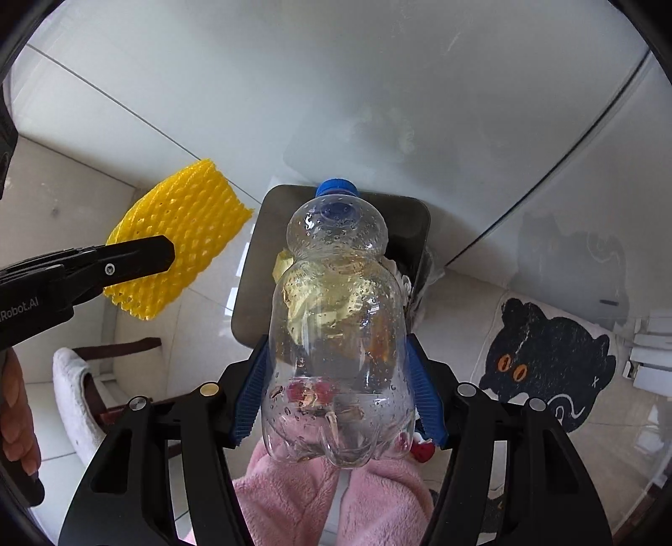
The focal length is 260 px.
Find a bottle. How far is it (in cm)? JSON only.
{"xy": [336, 319], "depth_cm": 9.0}
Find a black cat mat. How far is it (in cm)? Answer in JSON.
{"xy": [546, 357], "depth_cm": 47.9}
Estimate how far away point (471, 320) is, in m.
0.546
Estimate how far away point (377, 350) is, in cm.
8.4
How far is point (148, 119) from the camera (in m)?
0.190
